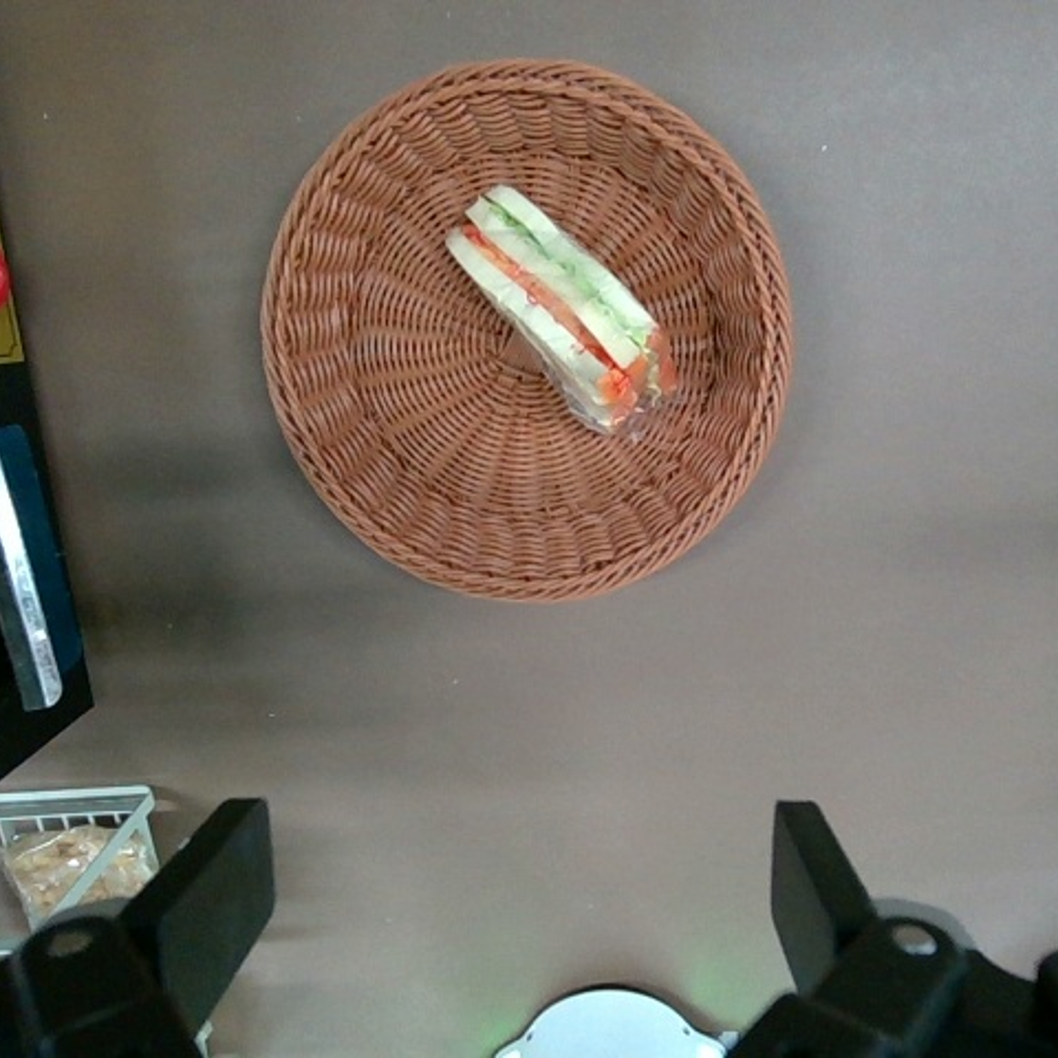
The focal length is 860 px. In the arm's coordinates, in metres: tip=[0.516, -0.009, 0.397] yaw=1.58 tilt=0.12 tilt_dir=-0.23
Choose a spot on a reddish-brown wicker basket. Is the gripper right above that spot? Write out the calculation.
Reddish-brown wicker basket: pixel (344, 422)
Going straight down, the gripper lands at: (585, 452)
Offset right in the picture: about -0.144 m
Offset up in the picture: about 0.023 m
Picture right, in the arm's axes = (cos(yaw), sin(yaw)) = (cos(1.58), sin(1.58)) = (-0.009, 1.000)
Picture up, in the arm's axes = (-sin(yaw), cos(yaw)) = (-1.000, -0.009)
Move = offset right * picture right + offset up * picture up = -0.144 * (-0.009, 1.000) + 0.023 * (-1.000, -0.009) = (-0.022, -0.144) m
New position = tip + move = (0.516, -0.009) + (-0.022, -0.144) = (0.494, -0.153) m
Distance to move = sqrt((-0.022)^2 + (-0.144)^2) = 0.146 m
Lined up (within 0.02 m)? 0.146 >= 0.02, so no
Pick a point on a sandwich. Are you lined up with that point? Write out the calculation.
Sandwich: pixel (560, 309)
Going straight down, the gripper lands at: (585, 452)
Offset right in the picture: about -0.008 m
Offset up in the picture: about 0.088 m
Picture right, in the arm's axes = (cos(yaw), sin(yaw)) = (cos(1.58), sin(1.58)) = (-0.009, 1.000)
Picture up, in the arm's axes = (-sin(yaw), cos(yaw)) = (-1.000, -0.009)
Move = offset right * picture right + offset up * picture up = -0.008 * (-0.009, 1.000) + 0.088 * (-1.000, -0.009) = (-0.088, -0.009) m
New position = tip + move = (0.516, -0.009) + (-0.088, -0.009) = (0.428, -0.018) m
Distance to move = sqrt((-0.088)^2 + (-0.009)^2) = 0.088 m
Lined up (within 0.02 m)? 0.088 >= 0.02, so no
